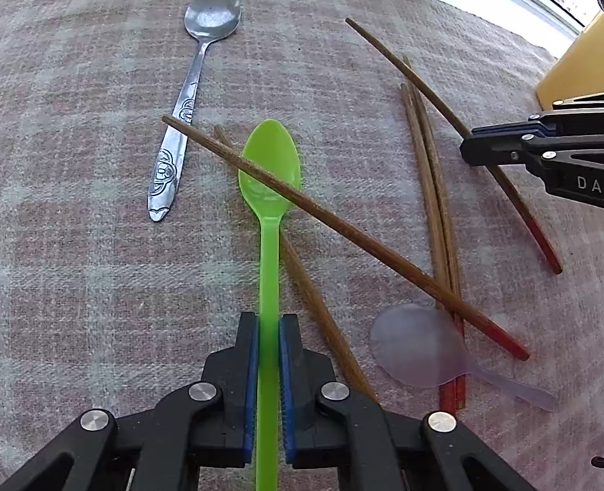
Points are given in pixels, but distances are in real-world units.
distance point (16, 262) and point (237, 434)
Answer:
~12.0 centimeters
distance point (207, 7) and point (474, 172)
Answer:
~19.6 centimeters
distance point (271, 139) and point (404, 85)
Answer:
~12.0 centimeters
What's the distance to point (474, 172) from the camera position?
Answer:
~19.6 centimeters
Tell me if point (404, 85) is nearer to the camera than 8 centimeters. Return a boolean.
Answer:
False
Estimate how far from the lens point (271, 139) is.
Answer:
~13.2 centimeters
Tell me the distance from the viewpoint to point (237, 434).
Answer:
~6.6 centimeters
